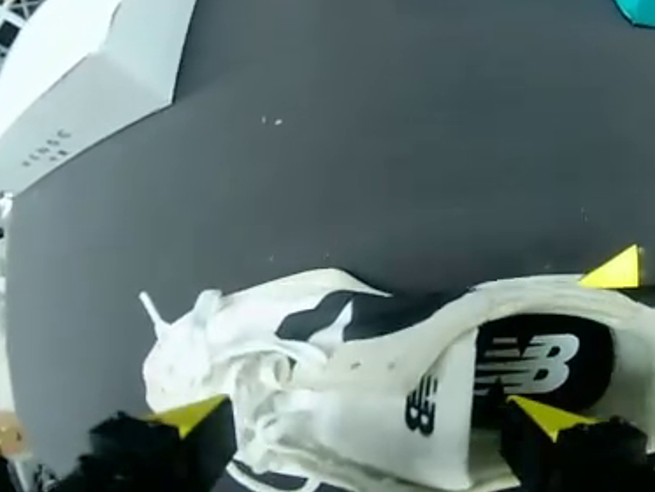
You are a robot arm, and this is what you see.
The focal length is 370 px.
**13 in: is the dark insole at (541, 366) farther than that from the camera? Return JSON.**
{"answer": false}

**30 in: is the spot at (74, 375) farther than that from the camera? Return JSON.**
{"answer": false}

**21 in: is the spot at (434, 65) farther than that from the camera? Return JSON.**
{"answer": false}

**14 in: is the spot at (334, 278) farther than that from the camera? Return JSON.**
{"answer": false}

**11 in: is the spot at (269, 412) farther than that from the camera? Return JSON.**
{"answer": false}

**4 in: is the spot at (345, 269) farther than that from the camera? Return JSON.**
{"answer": true}

